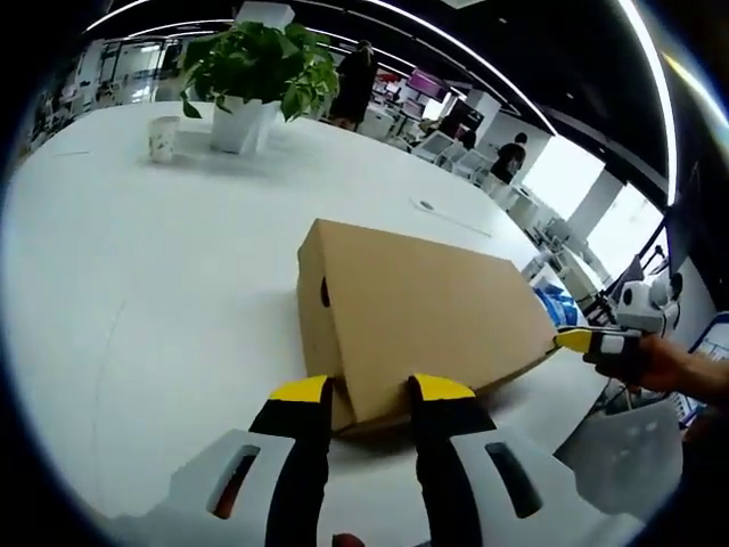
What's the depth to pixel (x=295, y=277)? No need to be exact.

26 cm

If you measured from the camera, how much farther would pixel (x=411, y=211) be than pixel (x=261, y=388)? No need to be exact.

37 cm

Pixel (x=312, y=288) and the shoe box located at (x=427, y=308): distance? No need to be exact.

8 cm

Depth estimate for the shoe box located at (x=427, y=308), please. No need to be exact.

16 cm

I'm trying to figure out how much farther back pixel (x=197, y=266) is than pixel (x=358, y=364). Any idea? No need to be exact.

9 cm

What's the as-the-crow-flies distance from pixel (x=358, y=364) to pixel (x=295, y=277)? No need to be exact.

17 cm

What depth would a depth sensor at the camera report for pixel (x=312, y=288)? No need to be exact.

17 cm

